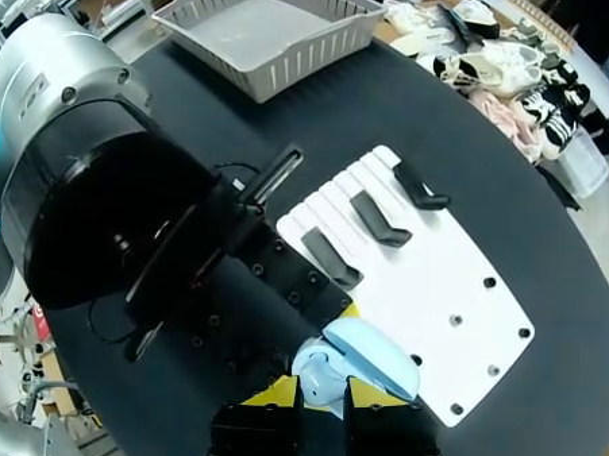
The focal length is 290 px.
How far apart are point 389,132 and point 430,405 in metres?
0.323

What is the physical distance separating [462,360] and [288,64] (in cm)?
40.4

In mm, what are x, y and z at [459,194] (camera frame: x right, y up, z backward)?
(185, 46, -307)

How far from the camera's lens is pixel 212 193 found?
0.115 m

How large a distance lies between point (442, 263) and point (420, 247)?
0.030 meters

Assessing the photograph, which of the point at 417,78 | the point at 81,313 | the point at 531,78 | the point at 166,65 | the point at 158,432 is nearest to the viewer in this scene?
the point at 158,432

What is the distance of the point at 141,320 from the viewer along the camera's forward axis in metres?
0.110

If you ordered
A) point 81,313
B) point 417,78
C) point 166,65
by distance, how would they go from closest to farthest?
point 81,313 < point 417,78 < point 166,65

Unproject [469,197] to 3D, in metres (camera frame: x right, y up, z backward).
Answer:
(0.198, 0.043, -0.305)

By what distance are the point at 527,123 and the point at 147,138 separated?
0.878 meters

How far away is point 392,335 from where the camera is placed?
26.0cm

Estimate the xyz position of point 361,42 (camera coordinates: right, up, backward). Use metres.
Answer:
(0.080, 0.293, -0.369)

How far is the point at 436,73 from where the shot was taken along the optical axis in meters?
0.611

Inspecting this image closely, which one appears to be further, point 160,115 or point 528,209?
point 160,115

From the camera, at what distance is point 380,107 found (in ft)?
1.144

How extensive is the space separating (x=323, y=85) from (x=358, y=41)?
0.337 feet

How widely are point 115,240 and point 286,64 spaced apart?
1.064ft

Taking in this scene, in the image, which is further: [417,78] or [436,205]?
[417,78]

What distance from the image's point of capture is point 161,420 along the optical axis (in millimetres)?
252

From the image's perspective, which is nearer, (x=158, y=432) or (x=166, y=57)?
(x=158, y=432)

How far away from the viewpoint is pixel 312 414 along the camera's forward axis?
24.8cm

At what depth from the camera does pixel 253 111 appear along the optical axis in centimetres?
35.7

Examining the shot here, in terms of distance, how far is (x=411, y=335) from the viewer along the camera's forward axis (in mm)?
258
